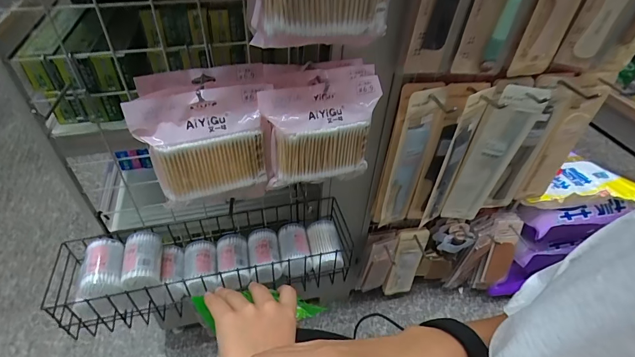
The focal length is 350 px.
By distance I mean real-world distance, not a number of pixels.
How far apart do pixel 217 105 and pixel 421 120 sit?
30.3cm

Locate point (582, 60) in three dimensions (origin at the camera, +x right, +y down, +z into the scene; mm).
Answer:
(385, -171, 515)

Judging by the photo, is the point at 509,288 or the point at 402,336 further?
the point at 509,288

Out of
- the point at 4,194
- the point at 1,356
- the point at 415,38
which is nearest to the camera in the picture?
the point at 415,38

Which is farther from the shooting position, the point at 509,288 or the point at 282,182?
the point at 509,288

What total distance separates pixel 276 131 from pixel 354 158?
0.361 feet

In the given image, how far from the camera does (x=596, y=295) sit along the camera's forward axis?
8.68 inches

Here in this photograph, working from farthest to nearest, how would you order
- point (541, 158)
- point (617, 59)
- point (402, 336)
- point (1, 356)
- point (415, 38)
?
point (1, 356) > point (541, 158) > point (617, 59) > point (415, 38) > point (402, 336)

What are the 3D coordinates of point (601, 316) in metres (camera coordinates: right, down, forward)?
(0.170, 0.083, 0.212)

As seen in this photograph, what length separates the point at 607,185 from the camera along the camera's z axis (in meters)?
0.892

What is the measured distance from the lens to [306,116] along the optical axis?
1.289 ft

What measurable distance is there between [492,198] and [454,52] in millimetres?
350

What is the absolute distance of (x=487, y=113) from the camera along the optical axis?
0.537 m

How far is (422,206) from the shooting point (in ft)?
2.249

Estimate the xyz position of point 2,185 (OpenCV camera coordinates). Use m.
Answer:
(-0.953, 0.021, 1.074)

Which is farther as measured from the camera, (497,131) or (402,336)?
(497,131)

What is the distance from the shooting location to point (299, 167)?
42.7 cm

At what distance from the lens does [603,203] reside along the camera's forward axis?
0.873 metres

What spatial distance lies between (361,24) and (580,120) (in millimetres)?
508

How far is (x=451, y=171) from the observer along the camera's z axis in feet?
2.025

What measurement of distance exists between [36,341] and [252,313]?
2.541ft

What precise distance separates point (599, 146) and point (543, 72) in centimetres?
109.5

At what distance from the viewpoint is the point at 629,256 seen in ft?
0.734
